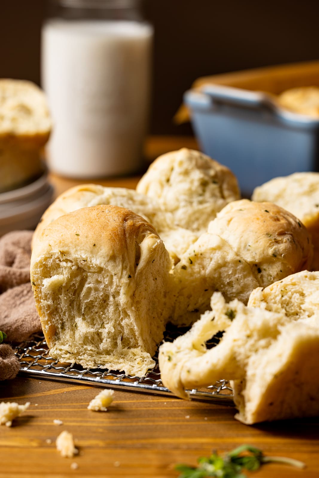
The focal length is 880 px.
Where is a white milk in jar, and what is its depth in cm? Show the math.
Location: (96, 95)
Endpoints: (96, 177), (97, 20)
Size in pixels = √((97 − 96)² + (177 − 20)²) = 157 px
Actual size ≈ 11.7 cm
Distance = focal length × actual size / size in pixels = 880 × 11.7 / 157 = 65.6 cm
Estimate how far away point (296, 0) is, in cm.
80.7
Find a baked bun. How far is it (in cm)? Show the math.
Location: (101, 288)
Endpoints: (88, 208), (115, 368)
Size in pixels = √((115 − 88)² + (368 − 208)²) = 162 px
Actual size ≈ 7.4 cm
Distance = focal length × actual size / size in pixels = 880 × 7.4 / 162 = 40.2 cm
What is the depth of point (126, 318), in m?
0.396
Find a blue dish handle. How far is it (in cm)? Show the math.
Location: (238, 97)
Endpoints: (201, 89), (273, 105)
Size in pixels = √((273 − 201)² + (105 − 89)²) = 74 px
Actual size ≈ 5.0 cm
Distance = focal length × actual size / size in pixels = 880 × 5.0 / 74 = 59.5 cm
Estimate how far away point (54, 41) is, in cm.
64.4
